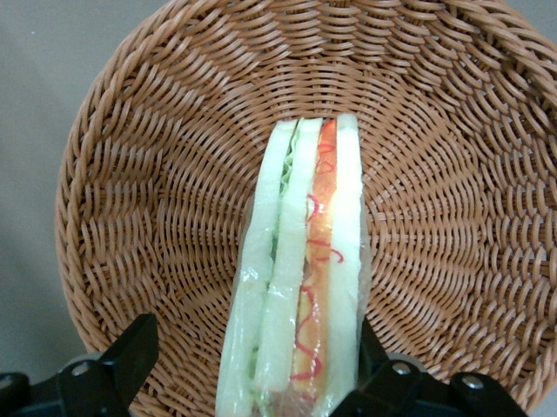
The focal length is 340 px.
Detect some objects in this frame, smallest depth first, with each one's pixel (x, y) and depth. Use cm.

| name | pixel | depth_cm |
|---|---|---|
| wrapped sandwich | [291, 347] | 12.7 |
| brown wicker basket | [454, 102] | 19.9 |

